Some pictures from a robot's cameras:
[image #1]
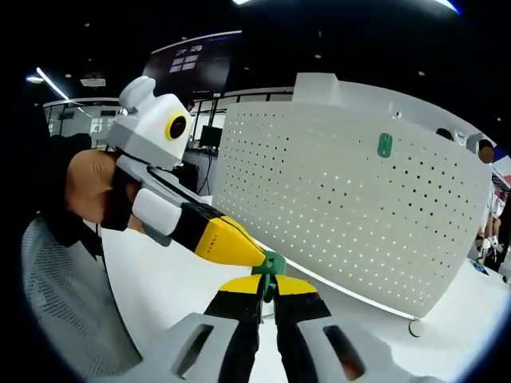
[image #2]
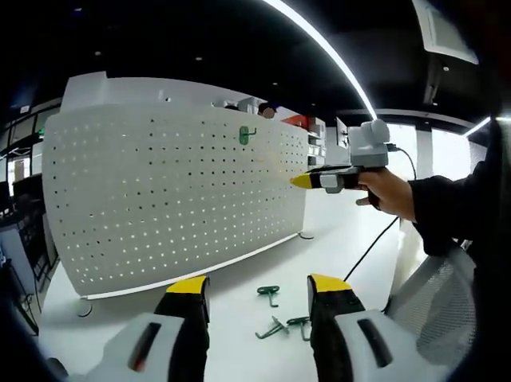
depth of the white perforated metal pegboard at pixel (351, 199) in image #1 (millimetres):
289
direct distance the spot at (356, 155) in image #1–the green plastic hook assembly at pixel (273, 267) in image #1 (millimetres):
259
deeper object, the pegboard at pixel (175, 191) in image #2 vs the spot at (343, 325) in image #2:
pegboard at pixel (175, 191) in image #2
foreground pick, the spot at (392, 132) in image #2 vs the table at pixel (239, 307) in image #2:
table at pixel (239, 307) in image #2
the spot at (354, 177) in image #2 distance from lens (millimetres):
236
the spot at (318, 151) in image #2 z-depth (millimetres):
4325
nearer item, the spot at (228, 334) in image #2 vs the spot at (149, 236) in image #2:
spot at (228, 334) in image #2
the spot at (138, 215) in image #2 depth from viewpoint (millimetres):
251
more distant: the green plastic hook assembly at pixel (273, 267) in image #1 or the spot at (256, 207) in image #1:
spot at (256, 207) in image #1
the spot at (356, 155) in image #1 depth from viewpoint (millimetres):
274
